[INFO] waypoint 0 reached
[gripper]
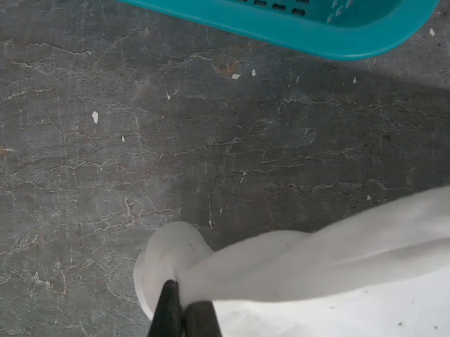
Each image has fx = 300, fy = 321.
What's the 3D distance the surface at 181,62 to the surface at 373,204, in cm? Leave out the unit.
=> 17.6
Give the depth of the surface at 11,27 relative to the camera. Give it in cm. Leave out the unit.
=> 26.2
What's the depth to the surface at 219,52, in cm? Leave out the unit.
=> 23.9
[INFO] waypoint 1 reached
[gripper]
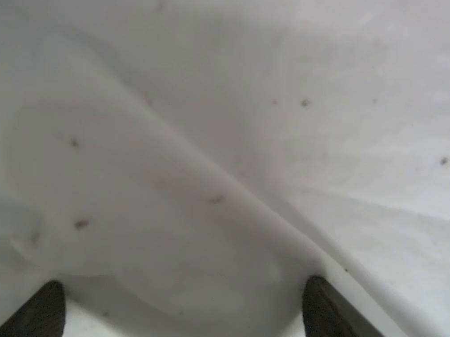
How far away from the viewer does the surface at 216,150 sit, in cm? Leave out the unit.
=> 9.4
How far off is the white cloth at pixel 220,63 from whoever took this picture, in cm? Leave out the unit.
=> 8.6
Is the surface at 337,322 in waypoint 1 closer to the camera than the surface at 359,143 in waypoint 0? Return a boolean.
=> true
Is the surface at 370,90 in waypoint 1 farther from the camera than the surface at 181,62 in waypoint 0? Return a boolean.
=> false
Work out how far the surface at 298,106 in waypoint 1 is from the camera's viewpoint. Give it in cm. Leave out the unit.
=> 9.4
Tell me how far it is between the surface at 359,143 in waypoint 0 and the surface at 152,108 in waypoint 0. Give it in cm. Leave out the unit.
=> 16.2
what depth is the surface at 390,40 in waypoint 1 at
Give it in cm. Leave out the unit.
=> 9.3
